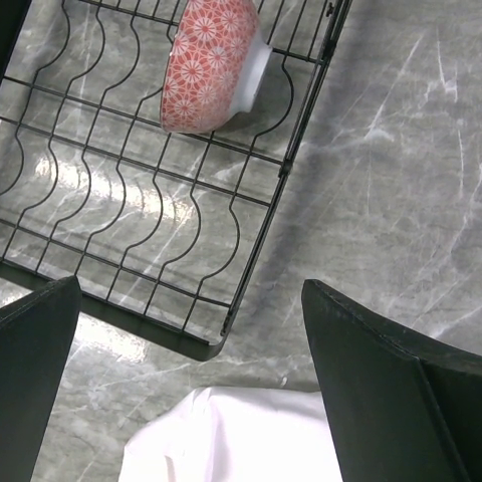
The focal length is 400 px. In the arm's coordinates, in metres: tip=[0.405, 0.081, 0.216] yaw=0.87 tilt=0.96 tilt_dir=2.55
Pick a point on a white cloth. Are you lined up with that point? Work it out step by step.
White cloth: at (225, 434)
Going straight down, the gripper lands at: (235, 278)
Gap right in the image ≈ -0.007 m
Gap up in the image ≈ -0.126 m
Image right, in the arm's axes = (cos(yaw), sin(yaw)) = (cos(0.87), sin(0.87)) = (0.645, 0.764)
Image up, in the arm's axes = (-sin(yaw), cos(yaw)) = (-0.764, 0.645)
Move = gap right × image right + gap up × image up = -0.007 × (0.645, 0.764) + (-0.126) × (-0.764, 0.645) = (0.092, -0.087) m
New position = tip + move = (0.405, 0.081) + (0.092, -0.087) = (0.497, -0.006) m
Distance to move = √(0.092² + (-0.087)²) = 0.127 m
Lined up (within 0.02 m)? 0.127 ≥ 0.02, so no
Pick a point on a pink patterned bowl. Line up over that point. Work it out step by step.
Pink patterned bowl: at (220, 54)
Going straight down, the gripper lands at: (235, 278)
Gap right in the image ≈ 0.002 m
Gap up in the image ≈ 0.142 m
Image right, in the arm's axes = (cos(yaw), sin(yaw)) = (cos(0.87), sin(0.87)) = (0.645, 0.764)
Image up, in the arm's axes = (-sin(yaw), cos(yaw)) = (-0.764, 0.645)
Move = gap right × image right + gap up × image up = 0.002 × (0.645, 0.764) + 0.142 × (-0.764, 0.645) = (-0.107, 0.093) m
New position = tip + move = (0.405, 0.081) + (-0.107, 0.093) = (0.298, 0.174) m
Distance to move = √((-0.107)² + 0.093²) = 0.142 m
Already lined up (within 0.02 m)? 0.142 ≥ 0.02, so no
